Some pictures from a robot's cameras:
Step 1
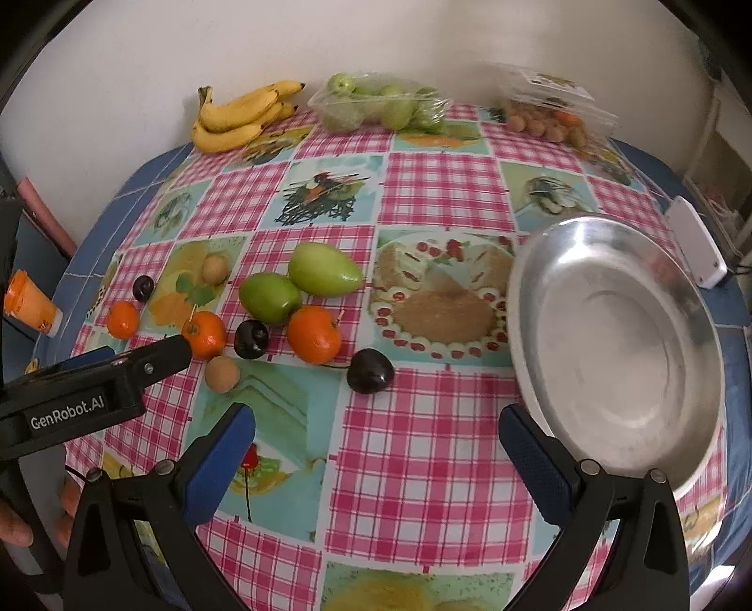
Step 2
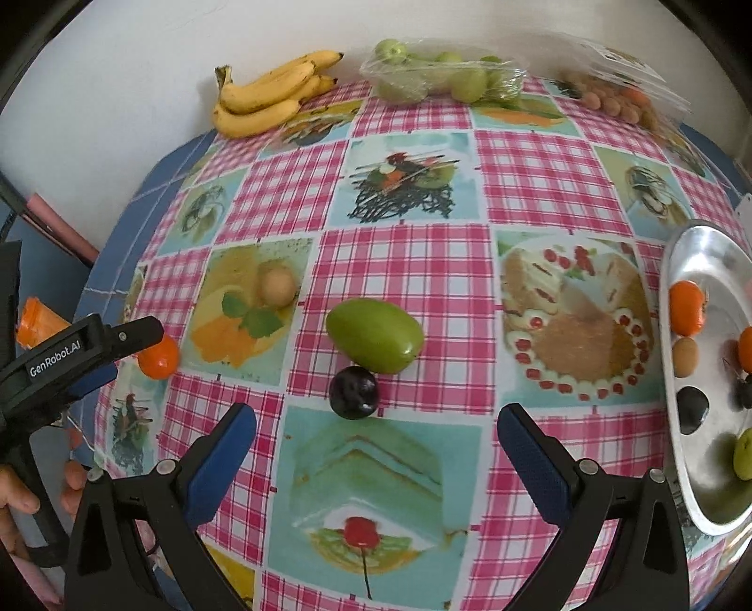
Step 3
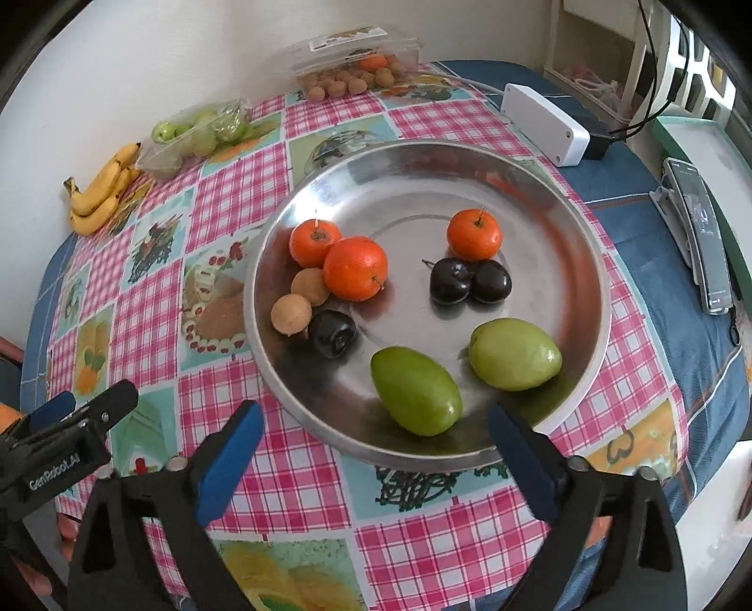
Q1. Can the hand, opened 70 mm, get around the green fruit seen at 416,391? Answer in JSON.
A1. {"answer": true}

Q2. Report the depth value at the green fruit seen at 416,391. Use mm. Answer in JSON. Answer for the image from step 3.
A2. {"answer_mm": 132}

